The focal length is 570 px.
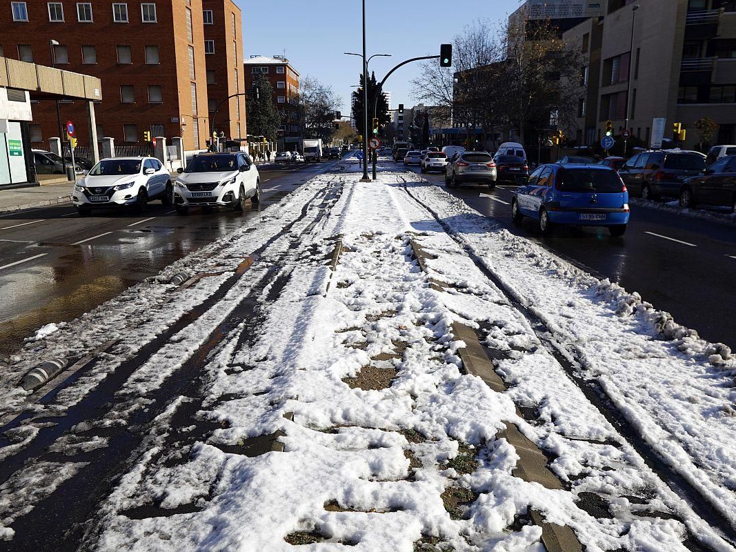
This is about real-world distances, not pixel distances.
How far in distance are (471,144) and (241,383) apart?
2700 inches

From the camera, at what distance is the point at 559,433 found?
3.84 metres

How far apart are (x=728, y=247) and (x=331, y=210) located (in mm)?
10390

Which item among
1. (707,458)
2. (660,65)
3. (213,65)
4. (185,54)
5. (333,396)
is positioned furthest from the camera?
(213,65)

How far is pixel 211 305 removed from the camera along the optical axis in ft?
23.4

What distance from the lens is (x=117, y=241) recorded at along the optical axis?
41.3 ft

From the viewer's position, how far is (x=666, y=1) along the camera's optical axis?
152ft

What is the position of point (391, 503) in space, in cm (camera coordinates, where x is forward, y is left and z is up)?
(304, -12, -120)

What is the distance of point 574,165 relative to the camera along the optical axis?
42.2ft

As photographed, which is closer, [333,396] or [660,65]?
[333,396]

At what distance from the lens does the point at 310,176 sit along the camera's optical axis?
38744 millimetres

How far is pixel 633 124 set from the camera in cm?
5283

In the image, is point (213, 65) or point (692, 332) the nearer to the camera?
point (692, 332)

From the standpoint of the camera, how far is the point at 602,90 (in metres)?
60.2

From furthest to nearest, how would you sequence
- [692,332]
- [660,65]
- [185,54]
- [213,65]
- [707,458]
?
[213,65], [185,54], [660,65], [692,332], [707,458]

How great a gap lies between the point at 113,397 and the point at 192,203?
1341 centimetres

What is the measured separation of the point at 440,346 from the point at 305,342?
4.20 ft

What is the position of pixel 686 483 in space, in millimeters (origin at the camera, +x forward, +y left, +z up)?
(3310, -1836, -1194)

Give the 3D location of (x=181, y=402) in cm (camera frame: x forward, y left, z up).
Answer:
(432, 140, -95)

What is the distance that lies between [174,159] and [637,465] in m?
49.3

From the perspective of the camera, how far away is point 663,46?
47.0 meters

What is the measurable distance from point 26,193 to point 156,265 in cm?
1923

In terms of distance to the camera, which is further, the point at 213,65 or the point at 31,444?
the point at 213,65
